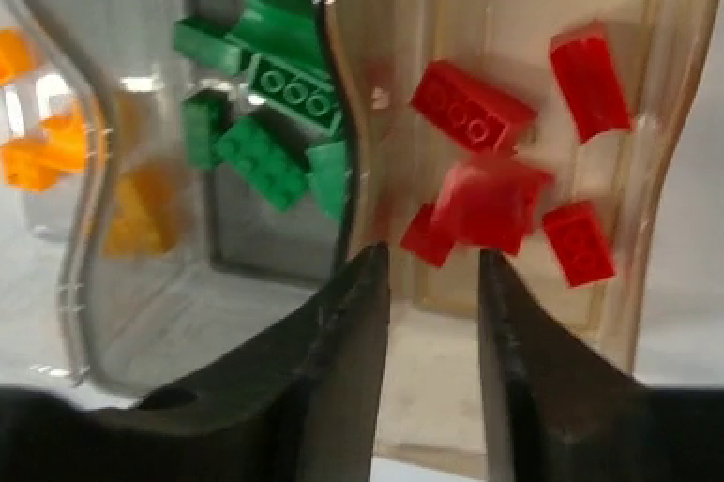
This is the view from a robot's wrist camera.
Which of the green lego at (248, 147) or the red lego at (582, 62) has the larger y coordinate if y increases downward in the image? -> The green lego
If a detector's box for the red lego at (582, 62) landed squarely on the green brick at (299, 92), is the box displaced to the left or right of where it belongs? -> Left
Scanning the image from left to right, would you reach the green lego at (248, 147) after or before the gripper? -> Before
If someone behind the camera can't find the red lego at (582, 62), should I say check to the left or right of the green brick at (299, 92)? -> Right
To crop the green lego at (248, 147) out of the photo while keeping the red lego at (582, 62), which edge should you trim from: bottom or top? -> Bottom
